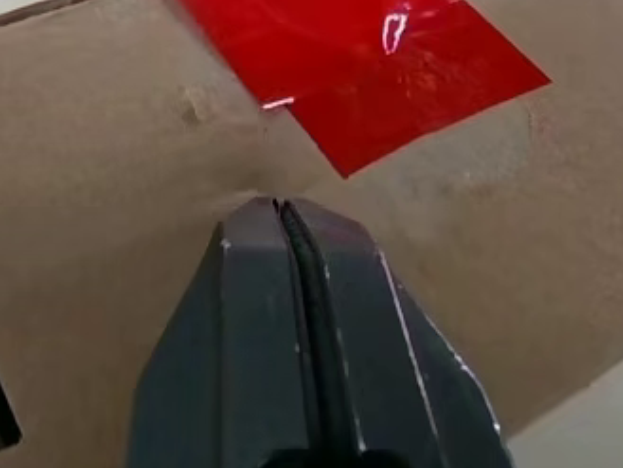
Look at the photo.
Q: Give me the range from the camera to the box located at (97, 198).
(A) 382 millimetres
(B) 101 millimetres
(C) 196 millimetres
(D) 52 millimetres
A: (B)
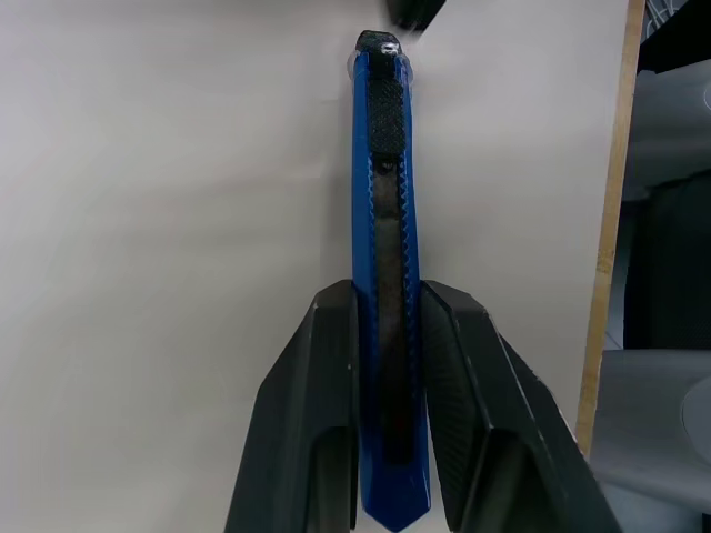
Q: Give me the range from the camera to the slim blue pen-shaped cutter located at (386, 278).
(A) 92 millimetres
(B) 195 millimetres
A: (A)
